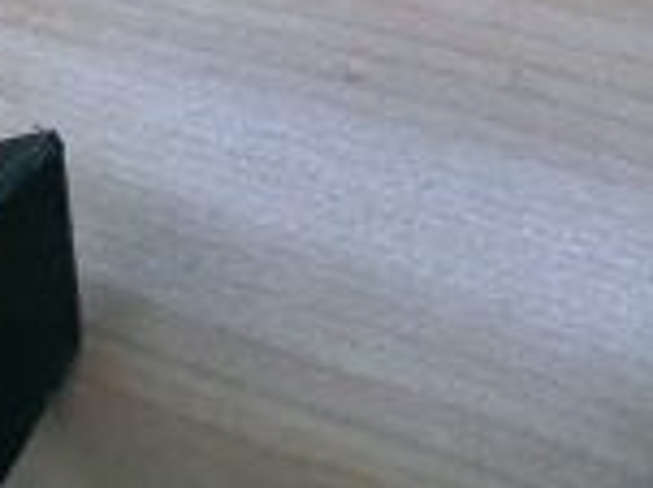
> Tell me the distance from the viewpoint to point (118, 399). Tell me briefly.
In camera coordinates, point (118, 399) has a depth of 4.0 inches.
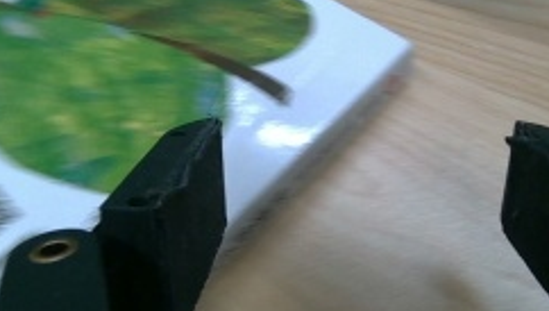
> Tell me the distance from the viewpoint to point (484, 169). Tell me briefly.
In camera coordinates, point (484, 169) has a depth of 5.1 inches.
